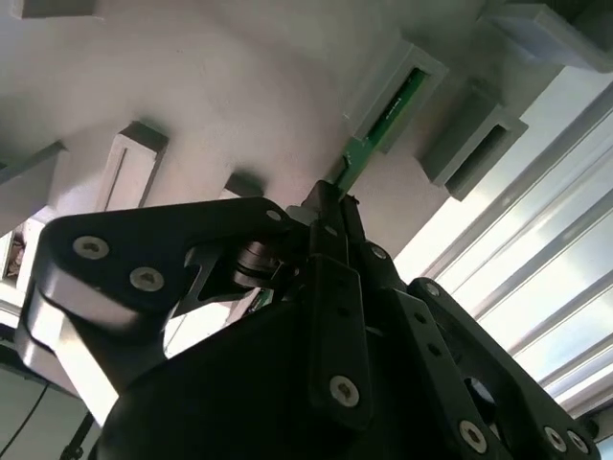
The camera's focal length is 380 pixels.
[INFO] viewer distance to the grey fixture block at pixel (482, 131): 0.133 m
[INFO] the grey fixture block at pixel (482, 131)_width: 0.023 m
[INFO] the grey fixture block at pixel (482, 131) end-to-end length: 0.033 m
